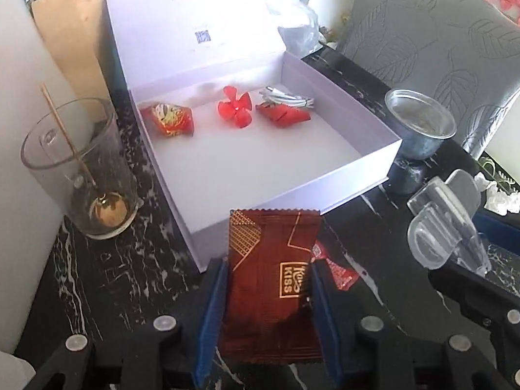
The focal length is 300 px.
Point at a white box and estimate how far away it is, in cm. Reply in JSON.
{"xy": [358, 174], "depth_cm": 27.3}
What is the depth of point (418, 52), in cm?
50.8
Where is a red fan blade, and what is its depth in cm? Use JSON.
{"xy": [236, 107], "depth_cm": 35.6}
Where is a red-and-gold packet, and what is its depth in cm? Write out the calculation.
Position in the image: (170, 118)
Edge pixels: (167, 103), (167, 137)
Size in pixels = 137 - 103 = 34 px
True size: about 4.0 cm
Depth = focal length * true size / size in pixels = 300 * 4.0 / 34 = 35.3 cm
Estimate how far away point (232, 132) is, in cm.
35.6
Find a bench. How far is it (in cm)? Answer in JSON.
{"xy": [84, 287], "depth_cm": 22.2}
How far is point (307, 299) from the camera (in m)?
0.11
